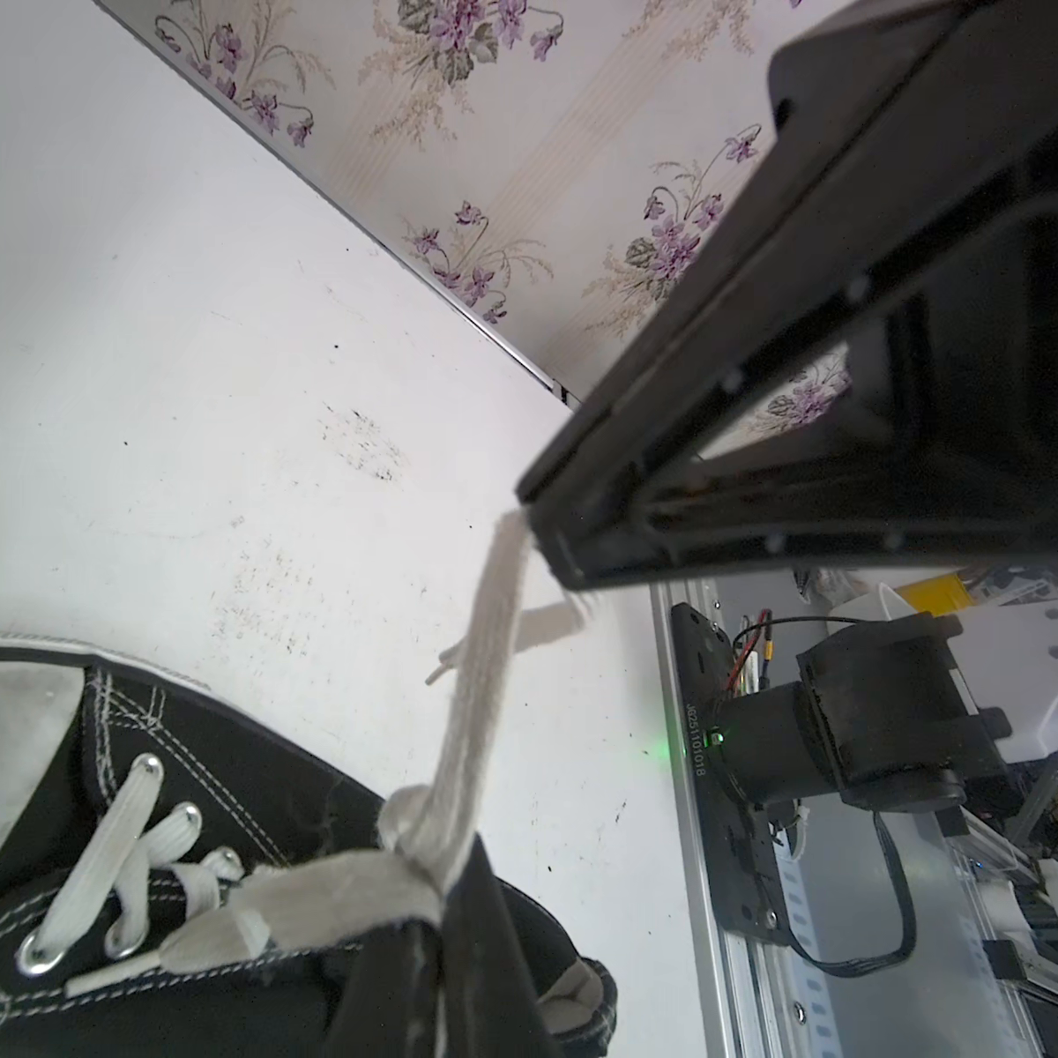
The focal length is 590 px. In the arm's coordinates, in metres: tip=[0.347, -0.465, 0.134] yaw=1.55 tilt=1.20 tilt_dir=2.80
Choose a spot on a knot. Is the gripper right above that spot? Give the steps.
Knot: at (418, 829)
Going straight down, the gripper lands at: (236, 901)
Error right in the picture ≈ -0.008 m (as if seen from straight overhead; perspective puts the point's pixel right of the landing spot)
Error up in the picture ≈ 0.003 m
Picture right, in the arm's axes = (cos(yaw), sin(yaw)) = (cos(1.55), sin(1.55)) = (0.021, 1.000)
Picture up, in the arm's axes = (-sin(yaw), cos(yaw)) = (-1.000, 0.021)
Move = error right × picture right + error up × picture up = -0.008 × (0.021, 1.000) + 0.003 × (-1.000, 0.021) = (-0.003, -0.008) m
Target = tip + move = (0.347, -0.465) + (-0.003, -0.008) = (0.344, -0.473) m
Length of the move = √((-0.003)² + (-0.008)²) = 0.009 m
Lined up (within 0.02 m)? 0.009 < 0.02, so yes
